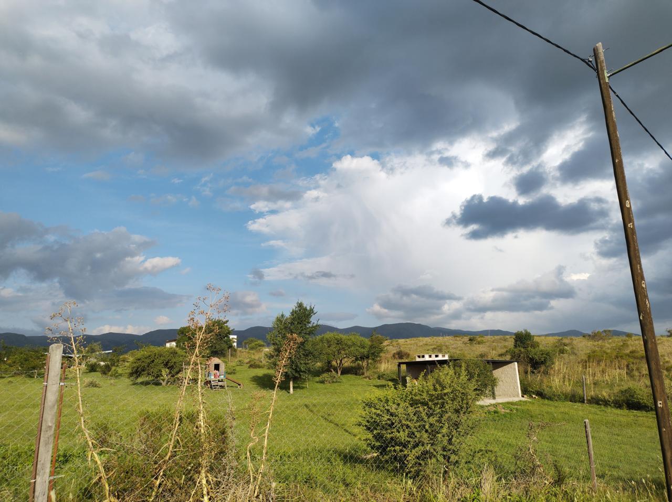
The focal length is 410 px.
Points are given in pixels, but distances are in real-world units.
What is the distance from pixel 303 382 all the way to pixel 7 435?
81.9 ft

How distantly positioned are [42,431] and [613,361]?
37548 mm

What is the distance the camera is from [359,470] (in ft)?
25.3

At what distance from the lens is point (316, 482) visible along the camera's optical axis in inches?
270

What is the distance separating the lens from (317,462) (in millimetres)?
8516

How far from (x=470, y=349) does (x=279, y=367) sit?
154 ft

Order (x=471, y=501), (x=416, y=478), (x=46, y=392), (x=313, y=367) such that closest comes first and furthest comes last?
(x=46, y=392)
(x=471, y=501)
(x=416, y=478)
(x=313, y=367)

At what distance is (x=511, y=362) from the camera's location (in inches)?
1117

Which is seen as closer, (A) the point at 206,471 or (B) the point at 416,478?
(A) the point at 206,471

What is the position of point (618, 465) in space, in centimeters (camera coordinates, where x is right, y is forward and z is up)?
(855, 1227, -648)

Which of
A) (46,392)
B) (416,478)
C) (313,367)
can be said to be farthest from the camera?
(313,367)

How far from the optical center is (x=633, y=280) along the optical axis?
6.10m

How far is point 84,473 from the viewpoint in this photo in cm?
639

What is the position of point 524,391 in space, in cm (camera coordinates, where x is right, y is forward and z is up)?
(1334, 2875, -994)

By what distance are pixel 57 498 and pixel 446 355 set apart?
28568 mm

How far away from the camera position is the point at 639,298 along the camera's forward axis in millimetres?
6016

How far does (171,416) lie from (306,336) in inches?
1048

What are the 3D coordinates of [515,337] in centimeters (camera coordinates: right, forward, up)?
(1764, 3991, -847)

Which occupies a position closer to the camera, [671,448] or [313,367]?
[671,448]

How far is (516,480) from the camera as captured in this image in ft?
22.4

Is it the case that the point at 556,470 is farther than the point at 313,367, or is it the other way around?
the point at 313,367

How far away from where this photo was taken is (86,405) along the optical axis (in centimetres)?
428

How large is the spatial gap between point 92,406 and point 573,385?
2793 centimetres
